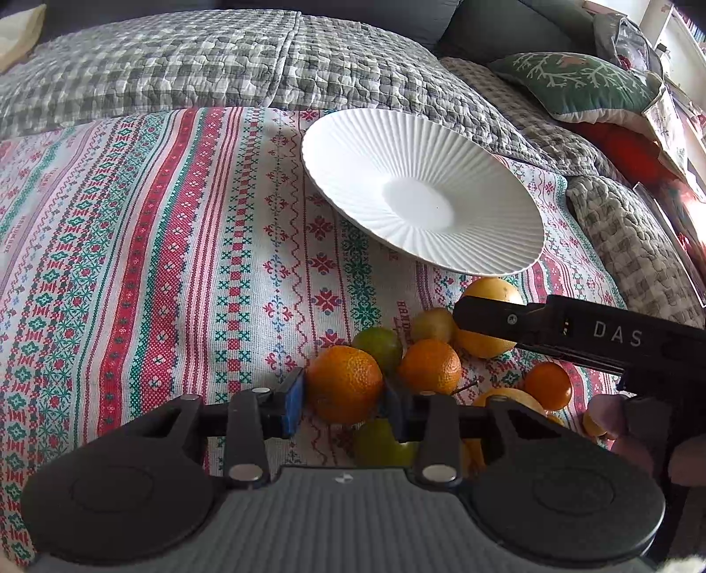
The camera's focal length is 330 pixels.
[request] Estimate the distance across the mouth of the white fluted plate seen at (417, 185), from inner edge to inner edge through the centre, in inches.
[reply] 7.7 inches
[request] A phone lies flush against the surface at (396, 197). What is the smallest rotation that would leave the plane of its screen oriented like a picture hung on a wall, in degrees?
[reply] 85°
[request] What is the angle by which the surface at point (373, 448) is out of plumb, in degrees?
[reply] 59°
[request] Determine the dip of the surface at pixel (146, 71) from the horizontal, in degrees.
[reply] 29°
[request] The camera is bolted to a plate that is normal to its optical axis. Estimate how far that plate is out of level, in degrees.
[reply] 38°
